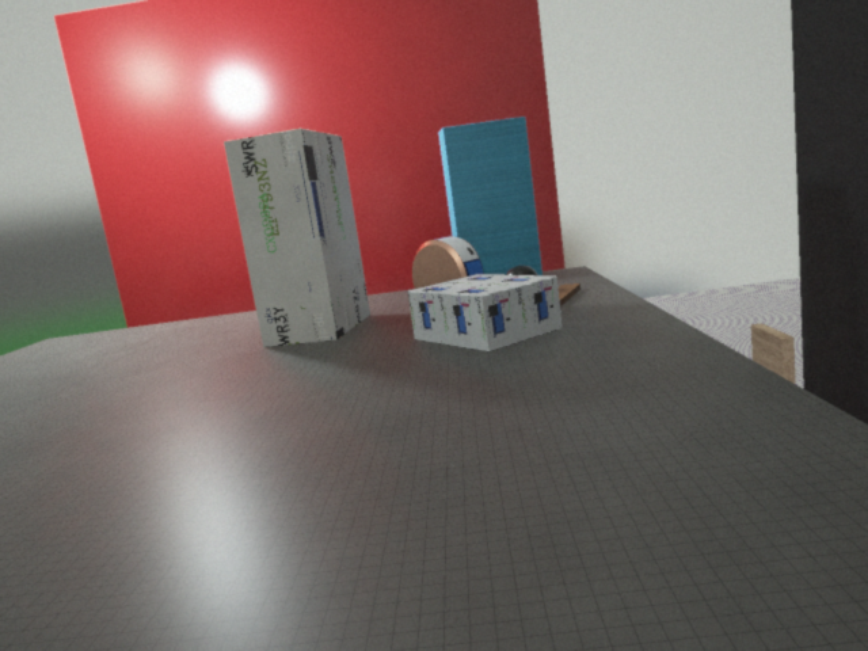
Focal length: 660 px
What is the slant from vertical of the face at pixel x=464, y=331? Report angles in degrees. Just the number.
0
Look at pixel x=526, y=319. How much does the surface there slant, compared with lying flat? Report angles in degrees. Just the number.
90
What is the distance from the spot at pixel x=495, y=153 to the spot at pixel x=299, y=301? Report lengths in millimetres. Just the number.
354
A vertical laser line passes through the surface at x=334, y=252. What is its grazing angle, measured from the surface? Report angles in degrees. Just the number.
0
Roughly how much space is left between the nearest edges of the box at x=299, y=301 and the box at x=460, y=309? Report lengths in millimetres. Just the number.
96
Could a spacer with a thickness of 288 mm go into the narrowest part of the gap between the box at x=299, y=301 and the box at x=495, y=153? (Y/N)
N.
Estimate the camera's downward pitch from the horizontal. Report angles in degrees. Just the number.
11
